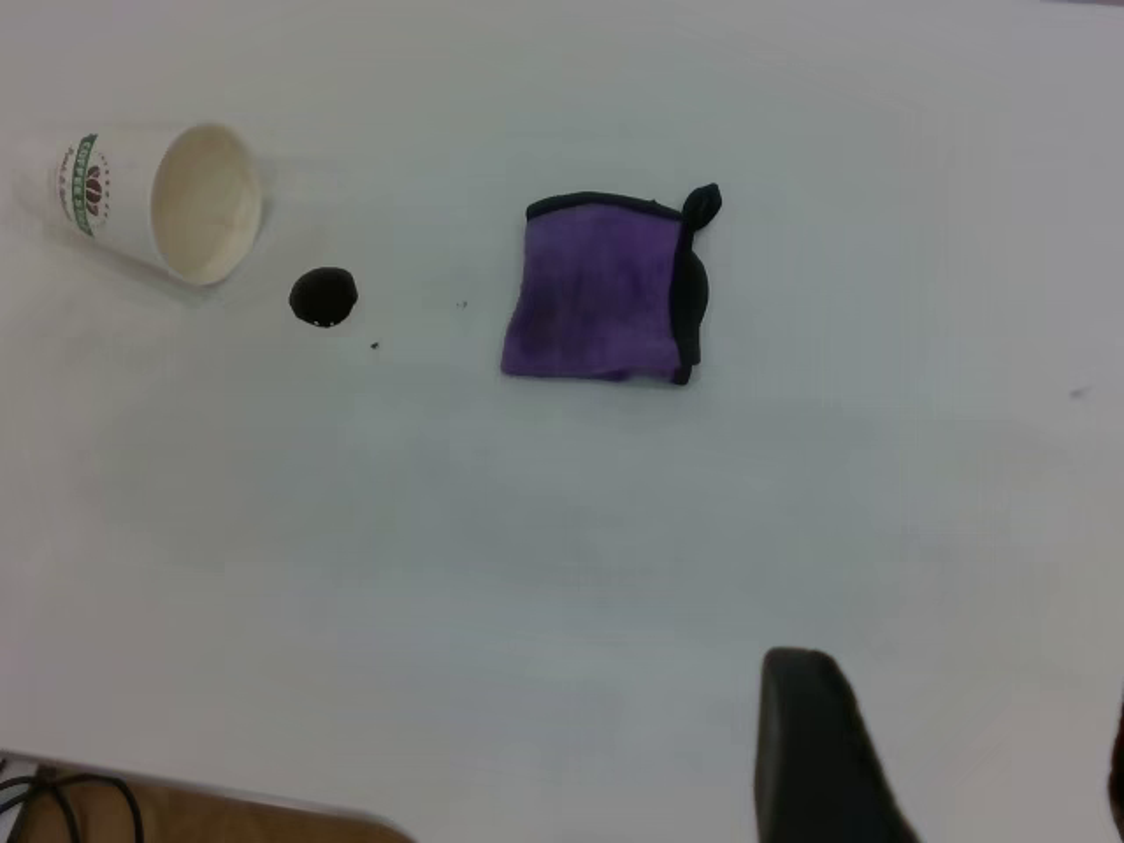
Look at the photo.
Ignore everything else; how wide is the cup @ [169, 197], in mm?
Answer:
70 mm
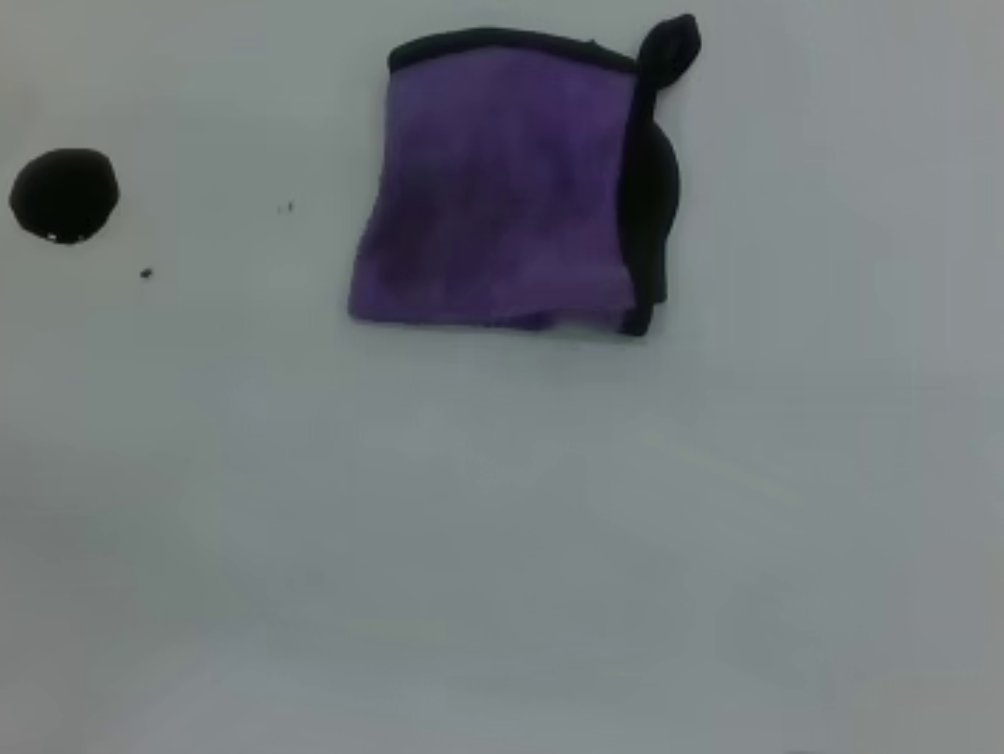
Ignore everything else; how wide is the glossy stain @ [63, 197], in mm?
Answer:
38 mm
